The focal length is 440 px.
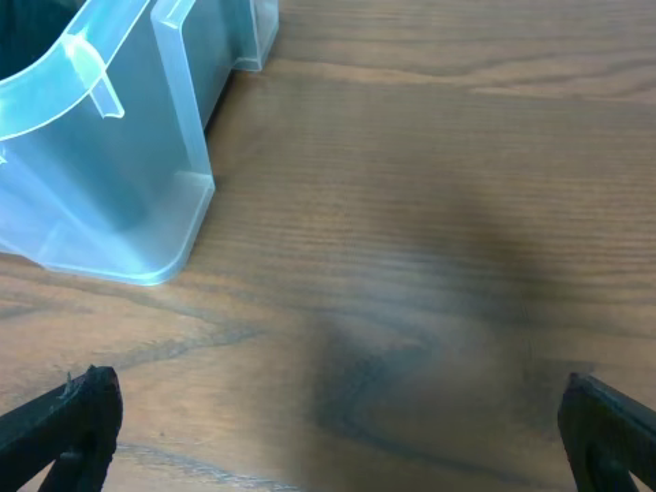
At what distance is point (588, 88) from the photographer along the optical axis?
0.962 ft

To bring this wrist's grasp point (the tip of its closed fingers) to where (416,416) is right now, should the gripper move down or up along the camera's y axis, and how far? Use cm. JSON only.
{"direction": "down", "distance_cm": 4.0}

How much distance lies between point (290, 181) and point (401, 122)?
83mm

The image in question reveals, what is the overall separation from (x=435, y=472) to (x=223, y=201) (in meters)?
0.17

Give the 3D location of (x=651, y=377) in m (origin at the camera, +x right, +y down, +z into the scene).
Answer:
(0.148, 0.060, 0.197)

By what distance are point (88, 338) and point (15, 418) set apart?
0.16m

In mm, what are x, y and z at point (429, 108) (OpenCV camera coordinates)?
(67, -90, 287)

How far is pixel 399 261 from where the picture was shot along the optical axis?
23.2 cm

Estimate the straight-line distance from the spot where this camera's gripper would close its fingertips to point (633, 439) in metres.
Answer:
0.05

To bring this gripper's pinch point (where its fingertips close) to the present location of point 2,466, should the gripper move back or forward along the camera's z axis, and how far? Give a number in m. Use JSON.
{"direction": "back", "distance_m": 0.031}

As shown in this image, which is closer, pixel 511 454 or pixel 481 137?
pixel 511 454

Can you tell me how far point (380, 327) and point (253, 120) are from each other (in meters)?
0.16

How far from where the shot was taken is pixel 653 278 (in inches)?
8.74

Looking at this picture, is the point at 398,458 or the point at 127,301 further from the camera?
the point at 127,301

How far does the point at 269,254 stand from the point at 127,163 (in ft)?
0.28

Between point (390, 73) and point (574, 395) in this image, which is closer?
point (574, 395)

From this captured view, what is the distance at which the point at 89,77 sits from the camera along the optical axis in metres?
0.12

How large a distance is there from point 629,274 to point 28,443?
255mm

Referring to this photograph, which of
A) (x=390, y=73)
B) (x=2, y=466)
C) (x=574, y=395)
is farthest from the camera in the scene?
(x=390, y=73)

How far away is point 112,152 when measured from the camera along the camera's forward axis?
0.17 m

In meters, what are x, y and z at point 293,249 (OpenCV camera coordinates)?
(-0.018, 0.002, 0.238)

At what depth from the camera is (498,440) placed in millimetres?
187

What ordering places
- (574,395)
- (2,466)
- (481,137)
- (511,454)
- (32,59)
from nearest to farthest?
(2,466) → (574,395) → (511,454) → (32,59) → (481,137)

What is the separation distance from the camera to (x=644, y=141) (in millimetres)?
268

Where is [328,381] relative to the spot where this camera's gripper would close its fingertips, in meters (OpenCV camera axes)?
(-0.002, 0.028, 0.108)

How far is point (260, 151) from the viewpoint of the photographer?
0.897 feet

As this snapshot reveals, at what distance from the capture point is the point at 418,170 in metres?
0.26
